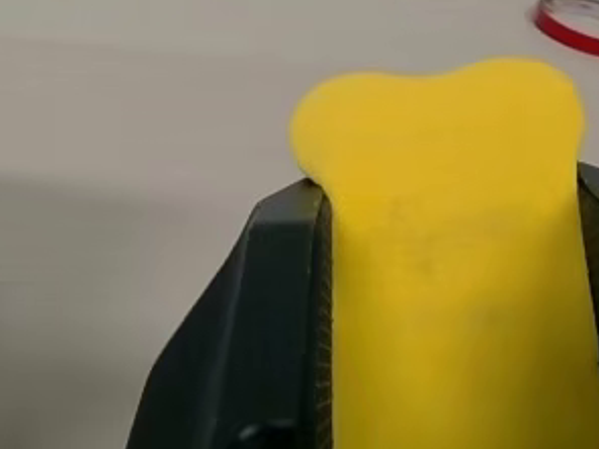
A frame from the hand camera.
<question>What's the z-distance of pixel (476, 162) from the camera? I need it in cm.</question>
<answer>around 9.5 centimetres</answer>
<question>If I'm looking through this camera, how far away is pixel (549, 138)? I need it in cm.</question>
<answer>around 9.5 centimetres</answer>
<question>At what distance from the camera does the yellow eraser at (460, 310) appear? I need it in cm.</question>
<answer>around 9.0 centimetres</answer>
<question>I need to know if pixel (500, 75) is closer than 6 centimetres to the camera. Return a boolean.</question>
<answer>false</answer>
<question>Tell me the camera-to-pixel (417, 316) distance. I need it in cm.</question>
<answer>around 9.0 centimetres</answer>
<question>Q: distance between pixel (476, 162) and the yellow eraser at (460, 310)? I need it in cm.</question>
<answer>around 1.8 centimetres</answer>
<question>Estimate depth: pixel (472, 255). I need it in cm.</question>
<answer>around 9.1 centimetres</answer>
